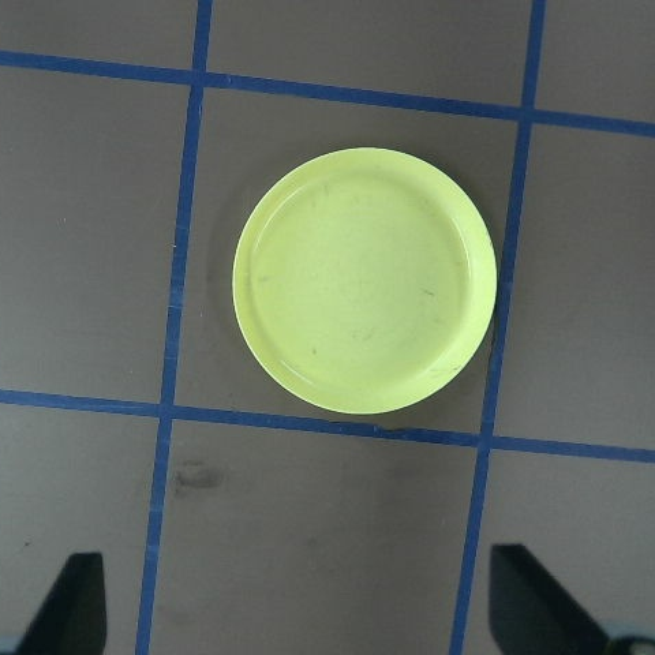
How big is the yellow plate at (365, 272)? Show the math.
True span ≈ 18.5 cm
Opposite edges: (365, 149), (365, 412)
Apparent span = 412 - 149 = 263 px
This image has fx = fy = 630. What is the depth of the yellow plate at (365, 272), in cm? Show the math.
Depth = focal length × true span / apparent span = 630 × 18.5 / 263 = 44.3 cm
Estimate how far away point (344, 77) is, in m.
0.445
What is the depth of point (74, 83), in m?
0.440
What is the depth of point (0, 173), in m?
0.444
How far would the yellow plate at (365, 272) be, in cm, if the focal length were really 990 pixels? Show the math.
Depth = focal length × true span / apparent span = 990 × 18.5 / 263 = 69.6 cm
